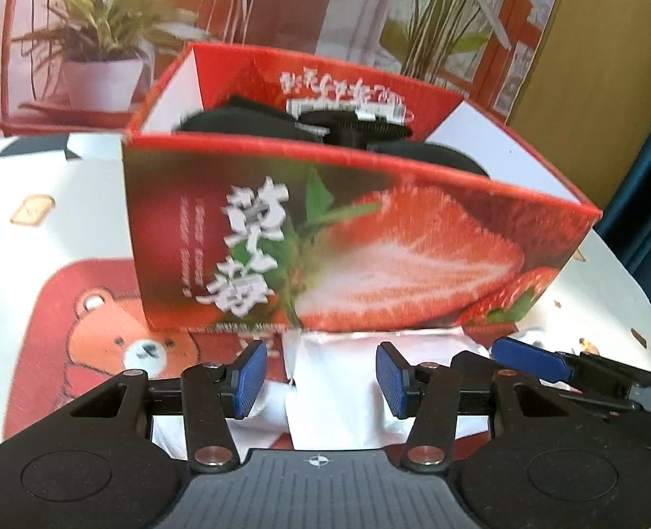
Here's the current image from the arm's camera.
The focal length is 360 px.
Question: Which of these two is further from the camera: the surface at (x=87, y=28), the surface at (x=401, y=339)?
Answer: Given the surface at (x=87, y=28) and the surface at (x=401, y=339), the farther one from the lens is the surface at (x=87, y=28).

Question: Which of these two is further from the camera: the surface at (x=617, y=189), the surface at (x=54, y=187)?
Answer: Given the surface at (x=617, y=189) and the surface at (x=54, y=187), the farther one from the lens is the surface at (x=617, y=189).

Question: Which of these two is further from the camera: the surface at (x=499, y=298), the surface at (x=383, y=81)?
Answer: Given the surface at (x=499, y=298) and the surface at (x=383, y=81), the farther one from the lens is the surface at (x=383, y=81).

Question: depth from camera for the surface at (x=216, y=230)
Round it.
Answer: Along the camera's viewing axis, the surface at (x=216, y=230) is 16 centimetres out.

Question: Could you work out the distance between the surface at (x=87, y=28) and the surface at (x=499, y=298)? Round it.
Answer: As the crow flies, the surface at (x=87, y=28) to the surface at (x=499, y=298) is 60 centimetres.

Question: Can you estimate how far the surface at (x=401, y=339) is from the surface at (x=383, y=81)? Round it.
Answer: The Euclidean distance from the surface at (x=383, y=81) to the surface at (x=401, y=339) measures 25 centimetres.

